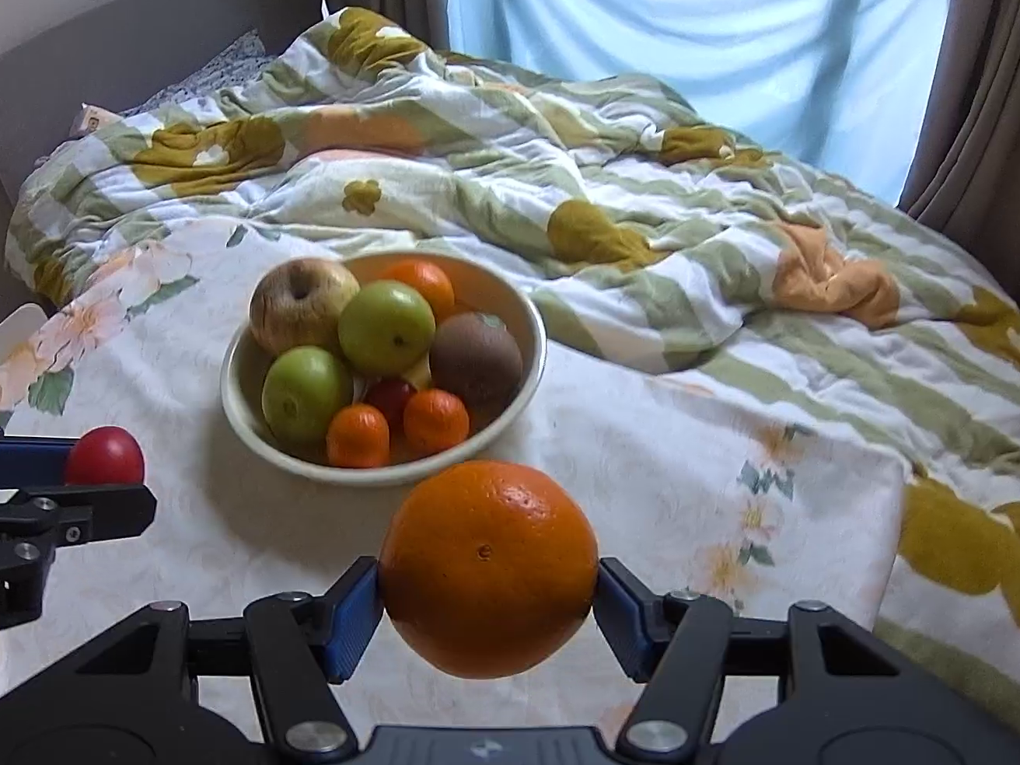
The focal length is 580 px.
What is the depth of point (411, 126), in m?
0.884
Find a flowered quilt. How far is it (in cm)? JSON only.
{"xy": [742, 305], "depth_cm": 65.8}
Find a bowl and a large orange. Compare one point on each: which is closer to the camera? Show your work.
Bowl: at (478, 291), depth ≈ 37.9 cm
Large orange: at (487, 572), depth ≈ 11.5 cm
Comparison: 11.5 < 37.9
Closer: large orange
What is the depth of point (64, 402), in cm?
35.7
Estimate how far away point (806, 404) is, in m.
0.560
